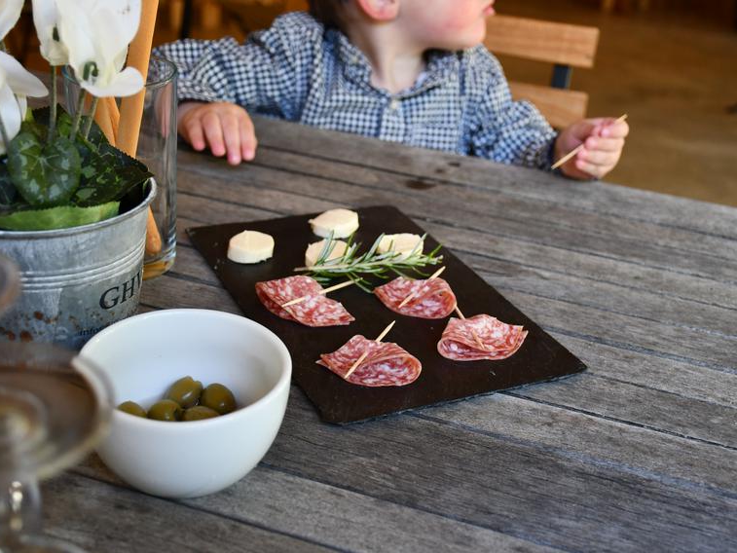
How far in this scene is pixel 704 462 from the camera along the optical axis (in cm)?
75

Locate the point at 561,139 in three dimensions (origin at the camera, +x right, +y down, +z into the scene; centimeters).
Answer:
(35, -25, 156)

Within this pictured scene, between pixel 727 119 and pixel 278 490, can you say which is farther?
pixel 727 119

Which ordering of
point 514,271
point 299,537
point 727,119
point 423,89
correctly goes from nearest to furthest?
point 299,537
point 514,271
point 423,89
point 727,119

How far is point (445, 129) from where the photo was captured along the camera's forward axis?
182cm

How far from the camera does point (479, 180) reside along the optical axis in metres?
1.35

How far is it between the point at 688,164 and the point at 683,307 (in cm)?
336

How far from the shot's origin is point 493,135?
180 centimetres

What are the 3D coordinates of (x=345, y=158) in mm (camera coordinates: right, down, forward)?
(-37, -188, 1388)

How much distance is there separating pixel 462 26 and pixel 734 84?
4453 millimetres

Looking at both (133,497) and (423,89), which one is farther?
(423,89)

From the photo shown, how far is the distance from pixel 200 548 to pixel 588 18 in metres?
6.75

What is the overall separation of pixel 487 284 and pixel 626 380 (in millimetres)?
219

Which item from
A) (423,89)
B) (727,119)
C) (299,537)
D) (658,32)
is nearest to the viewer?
(299,537)

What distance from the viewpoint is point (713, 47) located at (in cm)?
630

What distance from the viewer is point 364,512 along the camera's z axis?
2.16ft

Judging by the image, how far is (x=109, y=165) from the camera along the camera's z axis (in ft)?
2.42

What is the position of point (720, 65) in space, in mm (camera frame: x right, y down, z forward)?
(2387, -1428, 5850)

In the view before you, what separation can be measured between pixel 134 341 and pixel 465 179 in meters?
0.75

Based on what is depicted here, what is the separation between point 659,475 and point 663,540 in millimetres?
81

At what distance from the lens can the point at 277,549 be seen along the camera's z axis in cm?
62

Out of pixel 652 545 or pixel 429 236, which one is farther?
pixel 429 236

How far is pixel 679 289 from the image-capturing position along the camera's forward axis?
1066 millimetres
